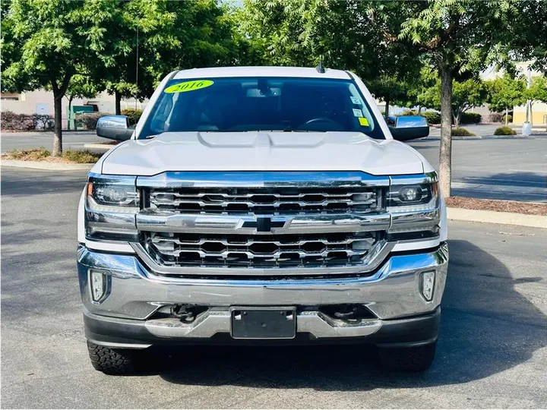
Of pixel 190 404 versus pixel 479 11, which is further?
pixel 479 11

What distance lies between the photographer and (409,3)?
44.8 feet

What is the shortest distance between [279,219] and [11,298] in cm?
366

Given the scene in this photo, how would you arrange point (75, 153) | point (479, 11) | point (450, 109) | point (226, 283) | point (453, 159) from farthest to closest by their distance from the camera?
point (453, 159)
point (75, 153)
point (450, 109)
point (479, 11)
point (226, 283)

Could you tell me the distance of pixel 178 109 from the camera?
5984mm

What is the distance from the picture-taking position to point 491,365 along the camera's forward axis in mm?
5215

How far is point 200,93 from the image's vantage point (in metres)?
6.11

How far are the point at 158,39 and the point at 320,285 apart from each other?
19.0 meters

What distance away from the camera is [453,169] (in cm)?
2395

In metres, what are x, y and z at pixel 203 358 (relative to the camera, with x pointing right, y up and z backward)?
(-0.47, -1.04, -5.31)

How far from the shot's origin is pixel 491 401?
4.54 m

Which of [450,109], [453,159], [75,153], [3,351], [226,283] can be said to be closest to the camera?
[226,283]

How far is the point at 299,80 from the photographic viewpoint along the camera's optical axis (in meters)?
6.28

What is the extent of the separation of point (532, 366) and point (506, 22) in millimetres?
8644

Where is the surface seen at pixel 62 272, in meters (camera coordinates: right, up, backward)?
(-2.17, -0.69, -8.11)

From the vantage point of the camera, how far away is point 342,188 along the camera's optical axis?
171 inches

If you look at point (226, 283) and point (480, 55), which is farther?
point (480, 55)

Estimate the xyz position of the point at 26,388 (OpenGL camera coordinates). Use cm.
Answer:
(-149, -111, -476)

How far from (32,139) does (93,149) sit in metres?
11.3

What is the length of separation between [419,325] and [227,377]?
50.0 inches

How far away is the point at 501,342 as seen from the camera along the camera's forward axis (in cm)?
576

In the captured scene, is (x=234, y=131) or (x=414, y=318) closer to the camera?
(x=414, y=318)

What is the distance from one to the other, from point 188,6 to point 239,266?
21.9 meters
